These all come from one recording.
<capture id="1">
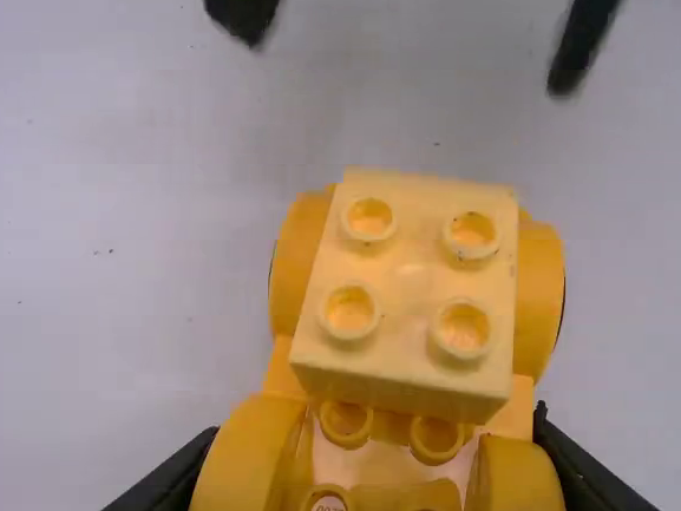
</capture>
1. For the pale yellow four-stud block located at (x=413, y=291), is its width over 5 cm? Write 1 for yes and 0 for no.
0
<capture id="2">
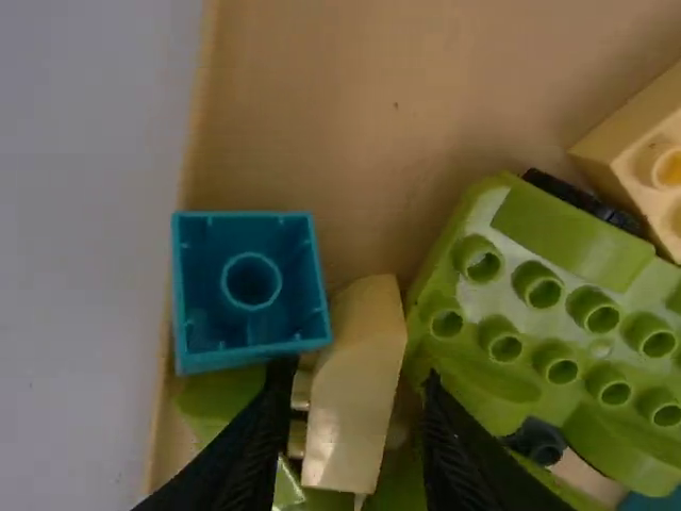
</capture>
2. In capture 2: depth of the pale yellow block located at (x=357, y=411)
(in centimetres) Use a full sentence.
The estimated depth of the pale yellow block located at (x=357, y=411) from the camera is 9.8 cm.
